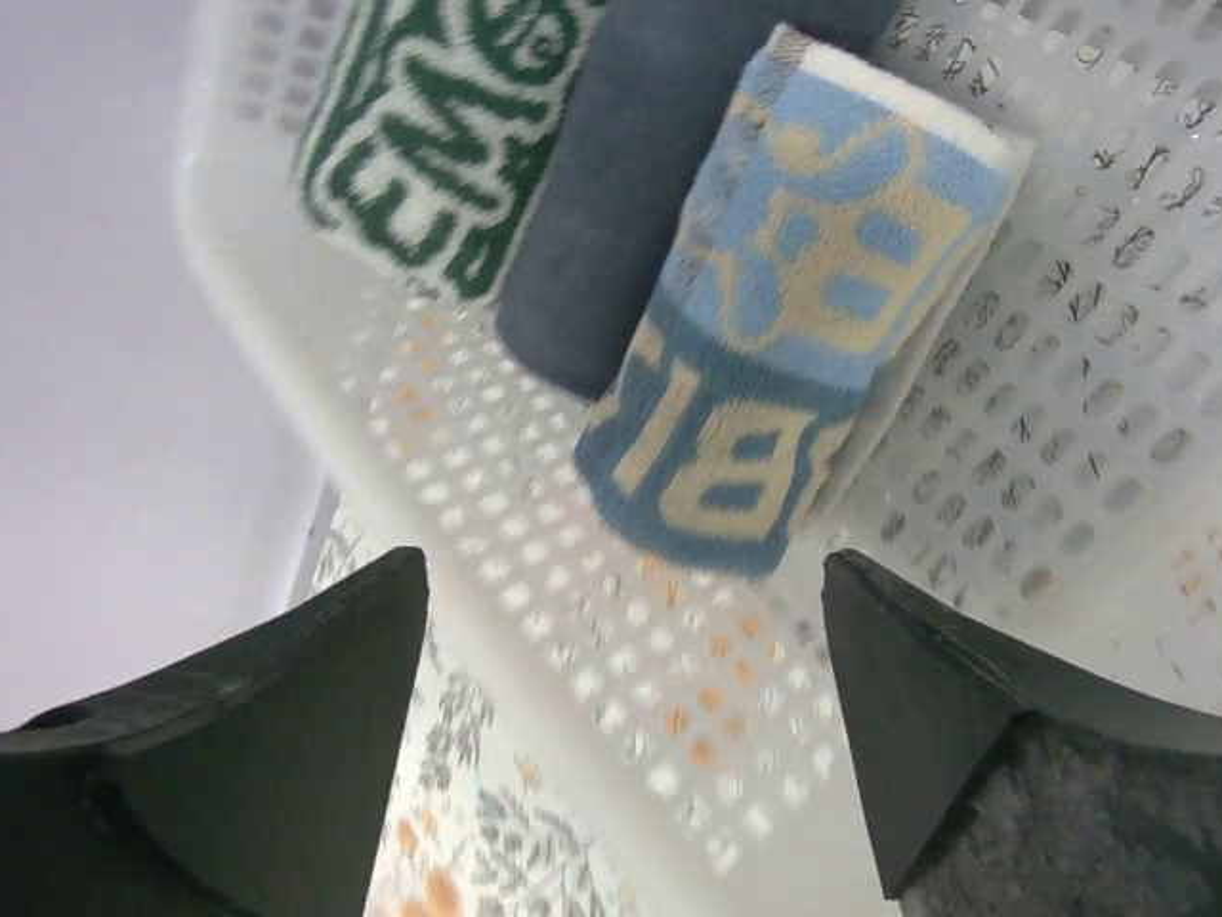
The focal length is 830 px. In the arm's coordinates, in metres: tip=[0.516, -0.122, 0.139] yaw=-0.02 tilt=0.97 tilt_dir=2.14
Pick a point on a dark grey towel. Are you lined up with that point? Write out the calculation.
Dark grey towel: at (673, 48)
Spot straight below the gripper: (902, 484)
Error right in the picture ≈ -0.041 m
Error up in the picture ≈ 0.116 m
Picture right, in the arm's axes = (cos(yaw), sin(yaw)) = (cos(-0.02), sin(-0.02)) = (1.000, -0.020)
Picture up, in the arm's axes = (-sin(yaw), cos(yaw)) = (0.020, 1.000)
Move = error right · picture right + error up · picture up = -0.041 · (1.000, -0.020) + 0.116 · (0.020, 1.000) = (-0.039, 0.117) m
Goal = tip + move = (0.516, -0.122) + (-0.039, 0.117) = (0.477, -0.005) m
Distance to move = √((-0.039)² + 0.117²) = 0.123 m
Lined up (within 0.02 m)? 0.123 ≥ 0.02, so no
